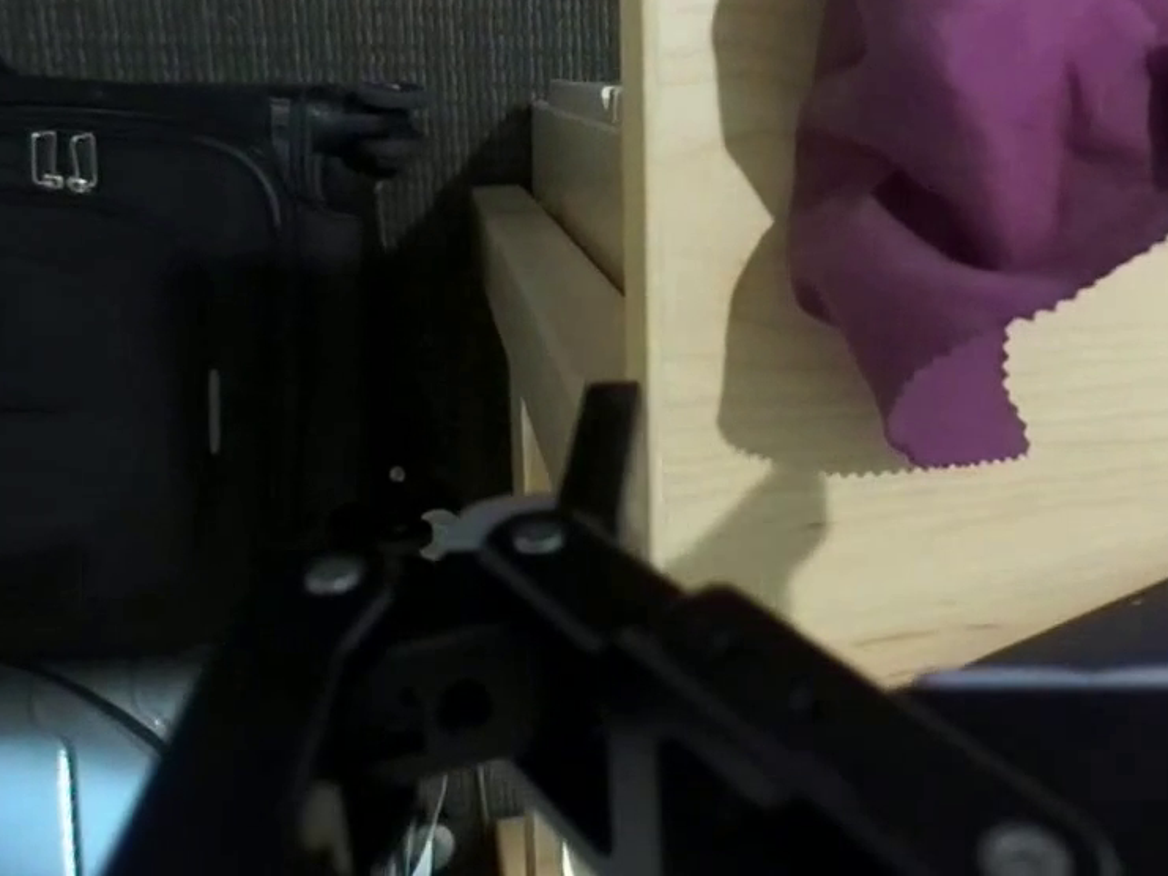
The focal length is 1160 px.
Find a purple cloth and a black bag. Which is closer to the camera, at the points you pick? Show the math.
Purple cloth: at (1042, 77), depth ≈ 20.2 cm
Black bag: at (48, 314), depth ≈ 66.9 cm
Depths: 20.2 < 66.9
Closer to the camera: purple cloth
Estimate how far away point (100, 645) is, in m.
0.732
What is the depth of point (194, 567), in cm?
73.1
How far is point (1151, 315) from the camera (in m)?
0.266
